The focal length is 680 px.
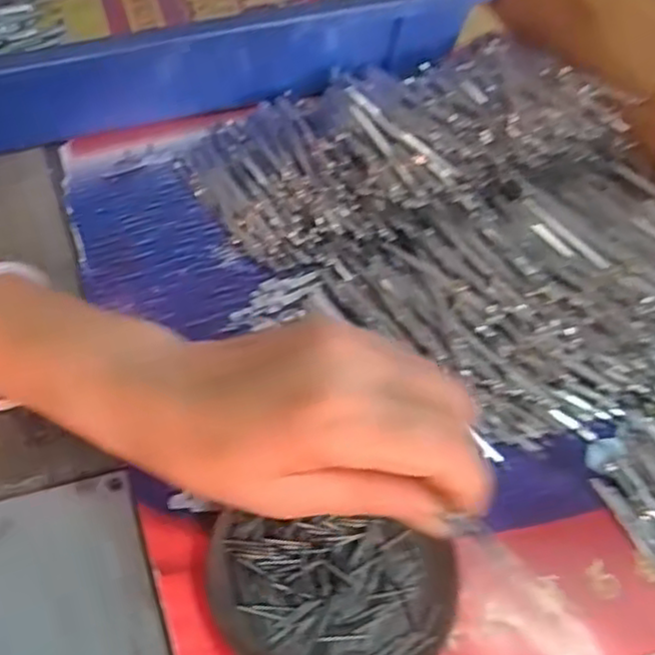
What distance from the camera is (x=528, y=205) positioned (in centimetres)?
44.7

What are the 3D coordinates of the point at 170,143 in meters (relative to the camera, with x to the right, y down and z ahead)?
(-0.116, -0.128, 0.483)

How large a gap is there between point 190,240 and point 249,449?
0.829 ft

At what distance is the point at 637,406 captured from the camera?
0.397 metres

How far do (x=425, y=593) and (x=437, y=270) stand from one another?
0.601ft

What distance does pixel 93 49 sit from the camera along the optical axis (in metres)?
0.412

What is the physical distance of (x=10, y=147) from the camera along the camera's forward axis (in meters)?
0.460

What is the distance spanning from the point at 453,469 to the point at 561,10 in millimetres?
435

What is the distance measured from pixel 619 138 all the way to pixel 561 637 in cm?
32.0

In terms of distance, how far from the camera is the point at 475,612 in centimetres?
33.1

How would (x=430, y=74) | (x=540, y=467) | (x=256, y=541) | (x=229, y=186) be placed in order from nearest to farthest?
(x=256, y=541) < (x=540, y=467) < (x=229, y=186) < (x=430, y=74)

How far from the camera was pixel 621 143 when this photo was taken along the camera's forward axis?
489mm

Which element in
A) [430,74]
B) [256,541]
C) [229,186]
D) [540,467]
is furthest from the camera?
[430,74]

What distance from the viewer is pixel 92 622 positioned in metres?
0.300

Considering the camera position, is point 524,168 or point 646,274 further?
point 524,168

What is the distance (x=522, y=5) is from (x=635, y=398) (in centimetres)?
33.3

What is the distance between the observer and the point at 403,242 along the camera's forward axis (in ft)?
1.442

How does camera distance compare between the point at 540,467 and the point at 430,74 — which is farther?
the point at 430,74

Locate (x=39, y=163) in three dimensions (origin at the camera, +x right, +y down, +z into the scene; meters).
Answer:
(-0.205, -0.113, 0.462)

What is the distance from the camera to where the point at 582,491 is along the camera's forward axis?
1.223ft

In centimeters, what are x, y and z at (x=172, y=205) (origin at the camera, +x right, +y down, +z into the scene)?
(-10.8, -7.9, 45.2)

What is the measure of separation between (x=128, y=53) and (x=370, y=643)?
36.5cm
